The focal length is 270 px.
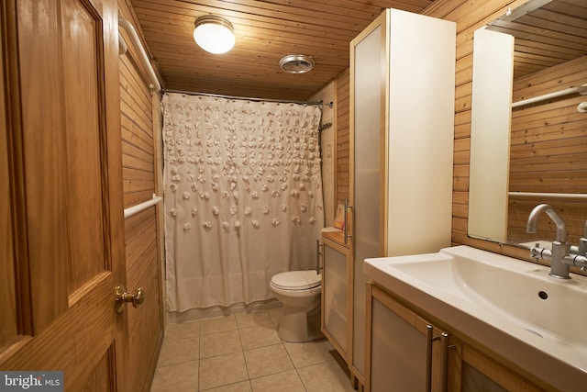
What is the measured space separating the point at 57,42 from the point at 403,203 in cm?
132

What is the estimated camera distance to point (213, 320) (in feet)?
8.55

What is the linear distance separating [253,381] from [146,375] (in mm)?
674

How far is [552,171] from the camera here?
3.37 feet

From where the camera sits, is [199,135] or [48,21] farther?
[199,135]

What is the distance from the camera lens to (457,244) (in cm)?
141

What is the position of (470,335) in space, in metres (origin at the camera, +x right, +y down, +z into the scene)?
(0.47, 0.37, 0.71)

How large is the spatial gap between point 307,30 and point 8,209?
1.91 m

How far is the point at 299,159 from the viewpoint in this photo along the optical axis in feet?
9.12

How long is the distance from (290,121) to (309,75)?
1.54 feet

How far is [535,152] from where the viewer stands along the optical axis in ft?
3.56

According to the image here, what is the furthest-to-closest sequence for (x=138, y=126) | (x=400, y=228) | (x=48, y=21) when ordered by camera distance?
(x=138, y=126)
(x=400, y=228)
(x=48, y=21)

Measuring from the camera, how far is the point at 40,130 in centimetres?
45

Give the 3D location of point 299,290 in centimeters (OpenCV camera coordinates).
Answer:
(5, 78, 219)

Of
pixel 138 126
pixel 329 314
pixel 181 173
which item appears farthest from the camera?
pixel 181 173

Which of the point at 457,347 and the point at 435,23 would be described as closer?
the point at 457,347

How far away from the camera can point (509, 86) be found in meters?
1.18

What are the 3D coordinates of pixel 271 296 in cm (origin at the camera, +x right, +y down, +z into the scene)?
(-24, 106, 280)

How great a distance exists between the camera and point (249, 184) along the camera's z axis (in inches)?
104

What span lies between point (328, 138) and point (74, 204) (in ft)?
7.93

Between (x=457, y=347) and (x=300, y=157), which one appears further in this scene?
(x=300, y=157)

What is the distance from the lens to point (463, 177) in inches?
53.9

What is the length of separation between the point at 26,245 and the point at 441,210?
155 centimetres
